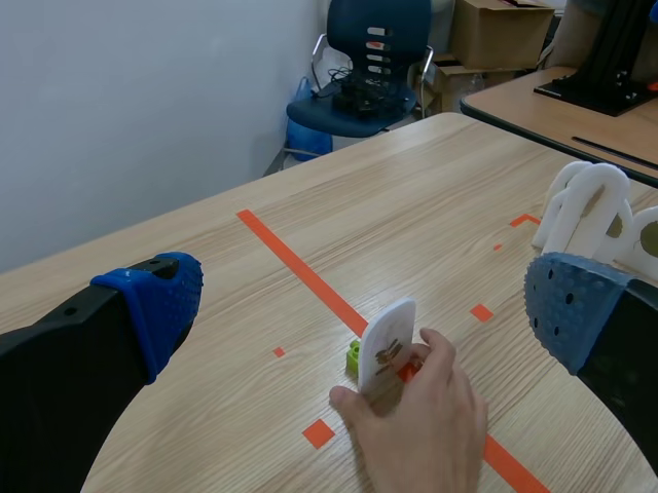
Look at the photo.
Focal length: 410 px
How do the point at (69, 78) and the point at (359, 124) compare, which is closer to the camera?
Options: the point at (69, 78) | the point at (359, 124)
Answer: the point at (69, 78)
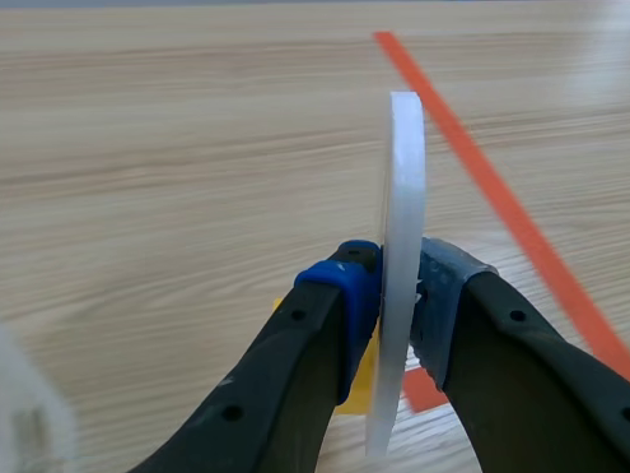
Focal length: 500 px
How do the point at (133, 80) and the thin white leaf card at (402, 194) compare, which is closer to the camera?
Options: the thin white leaf card at (402, 194) | the point at (133, 80)
Answer: the thin white leaf card at (402, 194)
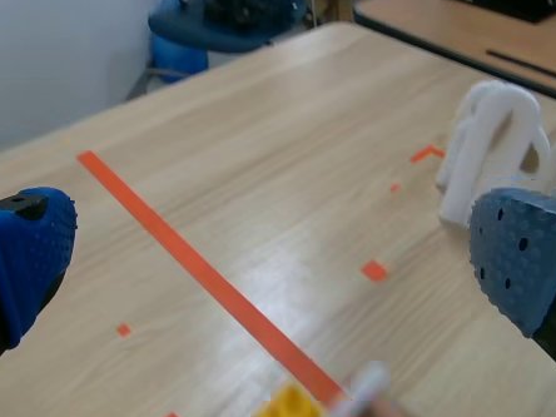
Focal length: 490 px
How do the point at (299, 346) and the point at (256, 40) compare, which is closer to the camera?
Options: the point at (299, 346) | the point at (256, 40)
Answer: the point at (299, 346)
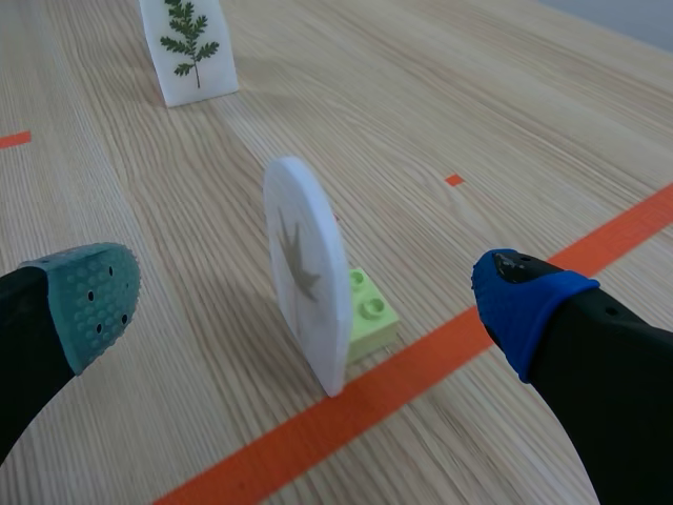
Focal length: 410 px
How do the small green brick at (368, 309) and the point at (496, 340) compare, which is closer to the camera?
Options: the small green brick at (368, 309) | the point at (496, 340)
Answer: the point at (496, 340)
